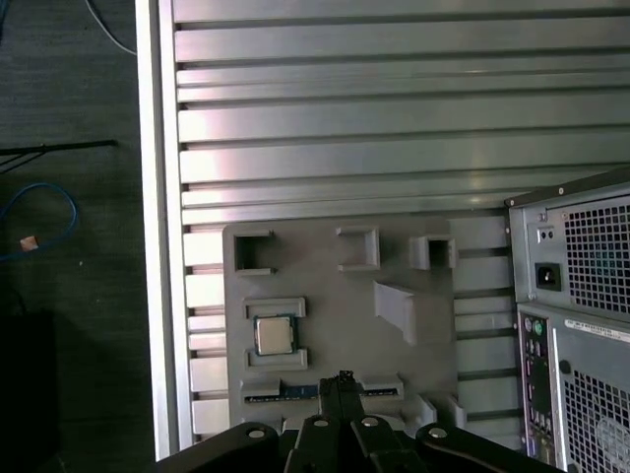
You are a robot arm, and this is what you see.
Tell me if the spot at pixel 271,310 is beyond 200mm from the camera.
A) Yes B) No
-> A
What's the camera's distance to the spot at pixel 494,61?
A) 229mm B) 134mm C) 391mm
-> C
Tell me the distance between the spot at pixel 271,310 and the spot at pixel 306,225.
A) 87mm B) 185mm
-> A
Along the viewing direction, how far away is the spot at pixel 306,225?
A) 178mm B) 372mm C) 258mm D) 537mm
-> B
